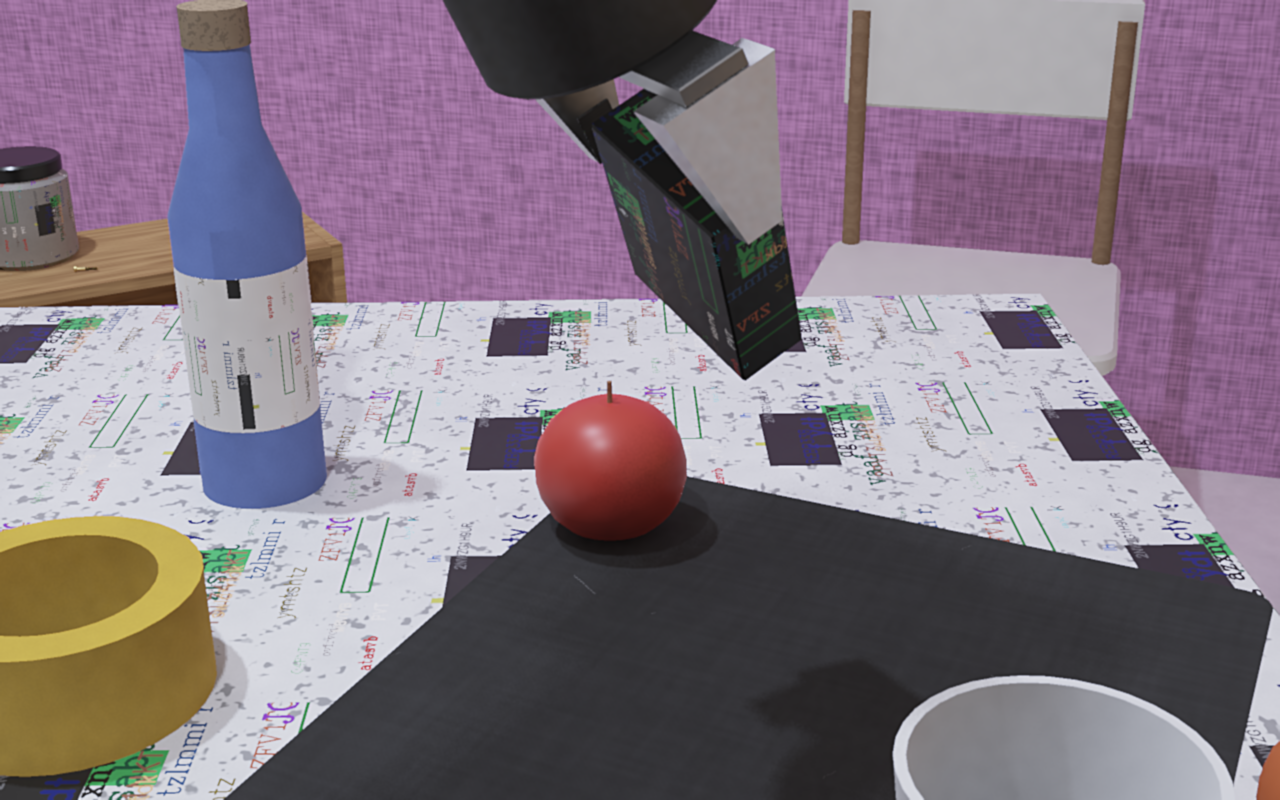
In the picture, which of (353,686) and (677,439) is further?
(677,439)

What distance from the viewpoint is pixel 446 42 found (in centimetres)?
289.3

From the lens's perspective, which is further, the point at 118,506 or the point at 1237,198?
the point at 1237,198

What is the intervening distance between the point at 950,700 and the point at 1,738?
34.2 centimetres

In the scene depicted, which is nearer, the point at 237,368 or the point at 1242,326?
the point at 237,368

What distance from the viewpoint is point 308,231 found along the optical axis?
61.73 inches

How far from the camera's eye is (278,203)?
0.718 metres

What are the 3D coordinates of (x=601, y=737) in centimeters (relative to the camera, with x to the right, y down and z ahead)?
(-1.4, 12.5, 59.1)

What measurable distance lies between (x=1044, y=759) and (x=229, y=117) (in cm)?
45.2

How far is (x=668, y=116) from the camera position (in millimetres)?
441

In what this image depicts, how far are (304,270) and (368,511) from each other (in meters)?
0.117

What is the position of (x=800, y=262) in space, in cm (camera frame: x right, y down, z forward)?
(28.7, -24.6, 286.7)

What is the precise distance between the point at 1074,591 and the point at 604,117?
31.2 centimetres

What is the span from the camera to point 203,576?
612mm

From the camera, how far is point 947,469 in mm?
796

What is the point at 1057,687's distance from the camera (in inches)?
16.78

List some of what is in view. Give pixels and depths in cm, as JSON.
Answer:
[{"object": "box", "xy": [697, 249], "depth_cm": 50.2}]

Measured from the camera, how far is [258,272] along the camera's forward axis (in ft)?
2.355
